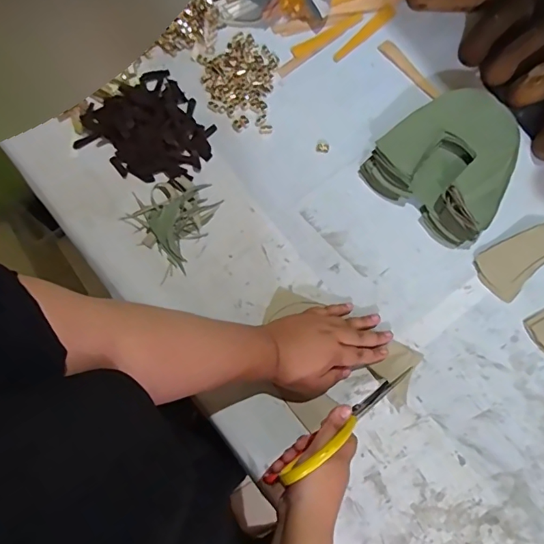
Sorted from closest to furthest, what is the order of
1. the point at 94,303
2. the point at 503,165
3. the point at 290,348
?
1. the point at 94,303
2. the point at 290,348
3. the point at 503,165

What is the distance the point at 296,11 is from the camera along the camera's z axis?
0.692 m

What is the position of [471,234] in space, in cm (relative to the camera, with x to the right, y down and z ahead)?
(25.5, -4.7, 60.0)

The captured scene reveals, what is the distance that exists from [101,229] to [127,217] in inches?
1.45

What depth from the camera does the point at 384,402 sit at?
0.566 m

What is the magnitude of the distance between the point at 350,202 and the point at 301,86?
18.6 centimetres

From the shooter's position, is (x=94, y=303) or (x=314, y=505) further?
(x=314, y=505)

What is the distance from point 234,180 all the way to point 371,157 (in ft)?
0.606

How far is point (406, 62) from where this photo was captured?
680 mm

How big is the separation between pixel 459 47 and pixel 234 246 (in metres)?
0.429

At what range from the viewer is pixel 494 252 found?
1.999 feet

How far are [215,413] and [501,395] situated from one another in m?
0.356

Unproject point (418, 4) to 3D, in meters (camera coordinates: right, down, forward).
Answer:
(0.210, -0.383, 0.691)

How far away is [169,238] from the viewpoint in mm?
599

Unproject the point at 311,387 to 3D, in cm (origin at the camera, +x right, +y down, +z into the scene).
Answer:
(4.6, 13.8, 54.0)

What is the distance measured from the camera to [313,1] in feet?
2.197

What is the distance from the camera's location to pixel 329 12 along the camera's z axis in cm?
69.0

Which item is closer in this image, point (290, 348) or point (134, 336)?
point (134, 336)

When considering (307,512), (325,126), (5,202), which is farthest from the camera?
(5,202)

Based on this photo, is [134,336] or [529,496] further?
[529,496]

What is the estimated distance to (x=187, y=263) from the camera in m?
0.602

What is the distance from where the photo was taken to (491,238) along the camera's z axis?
0.620 meters

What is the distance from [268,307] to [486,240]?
0.302 m
